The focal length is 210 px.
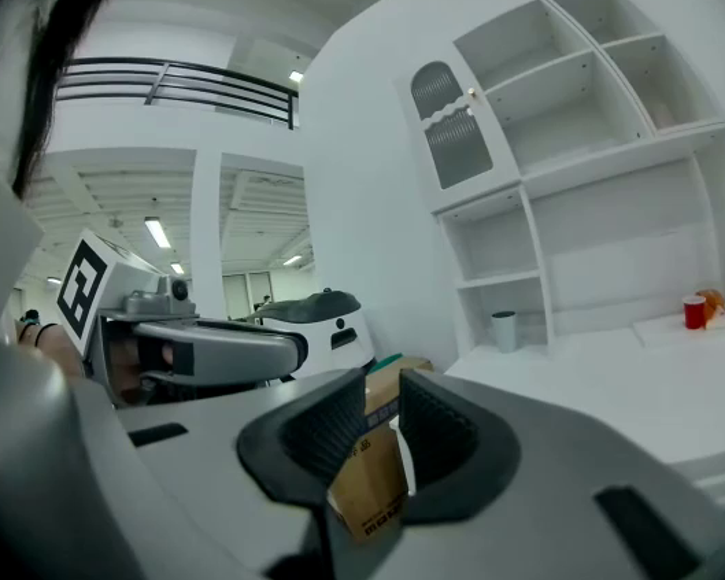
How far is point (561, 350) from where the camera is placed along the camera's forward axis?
0.45 m

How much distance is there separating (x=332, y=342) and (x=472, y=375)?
631mm

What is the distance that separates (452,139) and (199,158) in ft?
6.04

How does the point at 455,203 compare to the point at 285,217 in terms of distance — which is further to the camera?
the point at 285,217

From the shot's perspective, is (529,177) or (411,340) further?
(411,340)

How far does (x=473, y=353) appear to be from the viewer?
2.110 ft

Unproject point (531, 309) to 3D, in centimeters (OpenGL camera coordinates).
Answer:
(62.8, -8.5, -63.8)

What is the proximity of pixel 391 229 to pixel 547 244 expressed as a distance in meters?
0.76

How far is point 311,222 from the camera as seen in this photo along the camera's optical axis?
5.943 ft

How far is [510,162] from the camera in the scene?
0.42 metres

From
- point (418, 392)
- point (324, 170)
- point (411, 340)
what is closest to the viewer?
point (418, 392)

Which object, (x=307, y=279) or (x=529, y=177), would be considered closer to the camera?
(x=529, y=177)

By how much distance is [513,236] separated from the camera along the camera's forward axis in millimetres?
644

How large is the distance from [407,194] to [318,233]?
0.97 m

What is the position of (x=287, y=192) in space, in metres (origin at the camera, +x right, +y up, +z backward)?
(-1.049, 1.309, -2.579)

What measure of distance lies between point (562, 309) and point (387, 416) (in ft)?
2.50

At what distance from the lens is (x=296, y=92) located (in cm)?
195.0

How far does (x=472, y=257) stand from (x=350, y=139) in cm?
119.6

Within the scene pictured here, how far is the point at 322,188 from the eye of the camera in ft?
5.24

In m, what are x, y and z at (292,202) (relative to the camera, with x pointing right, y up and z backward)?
(-1.065, 1.296, -2.876)

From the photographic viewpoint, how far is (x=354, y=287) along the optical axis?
1.42 m

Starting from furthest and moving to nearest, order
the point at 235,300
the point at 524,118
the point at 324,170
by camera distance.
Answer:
the point at 235,300 → the point at 324,170 → the point at 524,118

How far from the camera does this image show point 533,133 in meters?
0.49
